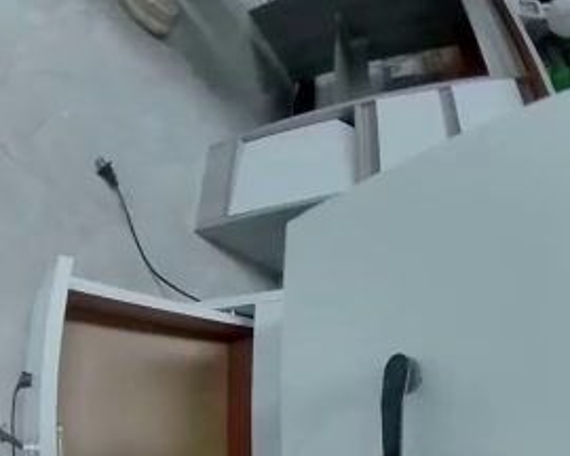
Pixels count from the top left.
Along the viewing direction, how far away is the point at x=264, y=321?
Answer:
Looks like 36.7 cm.
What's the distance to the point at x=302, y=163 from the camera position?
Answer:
It's about 64.2 cm away.
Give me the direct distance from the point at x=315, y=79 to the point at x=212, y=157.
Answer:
It comes to 73.0 cm.
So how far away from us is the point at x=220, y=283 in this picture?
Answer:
Around 73.9 cm.
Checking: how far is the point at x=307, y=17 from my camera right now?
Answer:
That's 106.2 cm.
